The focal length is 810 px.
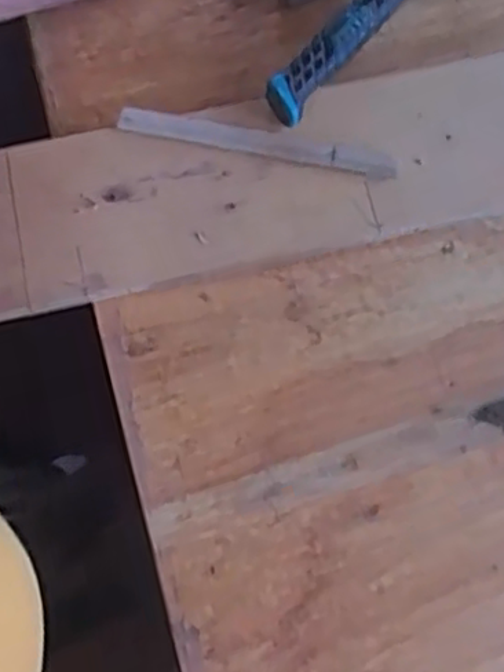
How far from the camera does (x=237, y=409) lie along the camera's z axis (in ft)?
1.64

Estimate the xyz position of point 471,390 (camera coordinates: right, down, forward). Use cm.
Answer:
(13.2, 2.9, 50.6)

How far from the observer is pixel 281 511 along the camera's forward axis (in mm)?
493

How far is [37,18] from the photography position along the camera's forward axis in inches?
20.73

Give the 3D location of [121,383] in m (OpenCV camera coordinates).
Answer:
(-0.079, 0.025, 0.502)

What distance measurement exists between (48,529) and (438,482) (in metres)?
0.28

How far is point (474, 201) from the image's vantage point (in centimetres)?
51.8

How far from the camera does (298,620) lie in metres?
0.48

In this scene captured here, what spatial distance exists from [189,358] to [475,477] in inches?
7.15

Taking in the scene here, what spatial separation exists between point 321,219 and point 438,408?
5.22 inches

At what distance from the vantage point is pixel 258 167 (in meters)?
0.51

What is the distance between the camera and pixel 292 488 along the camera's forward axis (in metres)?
0.49

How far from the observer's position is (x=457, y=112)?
0.52 meters

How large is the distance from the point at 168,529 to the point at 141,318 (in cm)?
12.2

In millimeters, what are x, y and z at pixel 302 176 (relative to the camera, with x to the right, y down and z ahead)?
(31, -102, 504)

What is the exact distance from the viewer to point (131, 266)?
1.619ft
